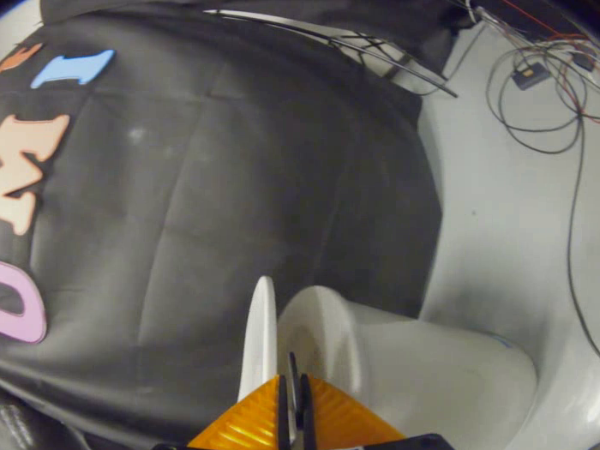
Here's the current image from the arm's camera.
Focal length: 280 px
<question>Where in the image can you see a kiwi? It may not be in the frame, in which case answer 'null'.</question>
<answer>null</answer>
